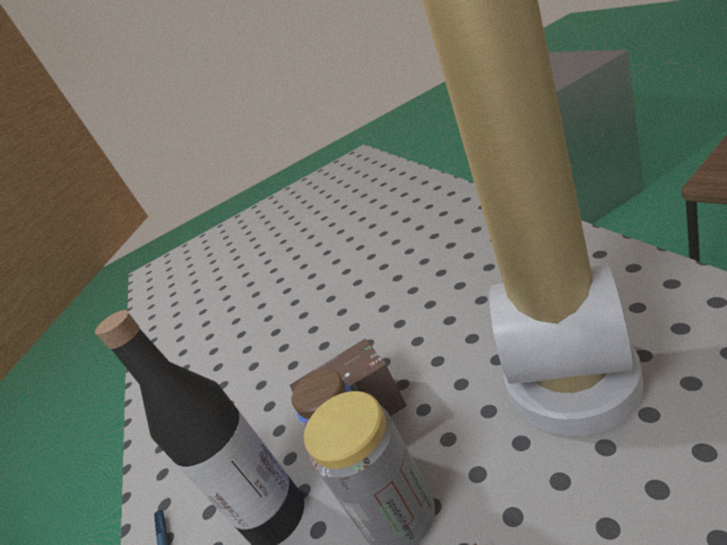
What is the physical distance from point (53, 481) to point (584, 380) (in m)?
2.553

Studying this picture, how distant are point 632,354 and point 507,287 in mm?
161

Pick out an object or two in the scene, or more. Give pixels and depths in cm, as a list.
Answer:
- bottle [208,438]: 46.4 cm
- bolt [160,528]: 60.9 cm
- jar [370,470]: 42.1 cm

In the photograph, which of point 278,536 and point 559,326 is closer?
point 559,326

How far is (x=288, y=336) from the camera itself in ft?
2.839

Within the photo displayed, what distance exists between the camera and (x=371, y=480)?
42.7cm

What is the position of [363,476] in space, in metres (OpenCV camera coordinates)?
(0.000, 0.171, 0.421)

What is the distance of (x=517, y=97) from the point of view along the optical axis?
0.381 metres

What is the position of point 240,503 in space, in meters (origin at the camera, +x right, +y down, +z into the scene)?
(-0.124, 0.232, 0.505)

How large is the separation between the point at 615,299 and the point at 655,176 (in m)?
2.318

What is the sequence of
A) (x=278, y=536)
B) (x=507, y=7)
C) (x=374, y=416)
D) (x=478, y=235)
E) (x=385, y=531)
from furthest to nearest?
(x=478, y=235) → (x=278, y=536) → (x=385, y=531) → (x=374, y=416) → (x=507, y=7)

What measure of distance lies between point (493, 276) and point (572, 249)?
339mm

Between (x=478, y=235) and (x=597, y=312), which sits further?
(x=478, y=235)

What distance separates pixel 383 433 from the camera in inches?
16.96

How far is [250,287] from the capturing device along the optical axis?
107.4cm

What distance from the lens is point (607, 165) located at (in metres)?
2.199

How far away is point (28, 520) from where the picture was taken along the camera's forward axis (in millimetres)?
2133

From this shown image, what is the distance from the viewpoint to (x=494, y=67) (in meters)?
0.372
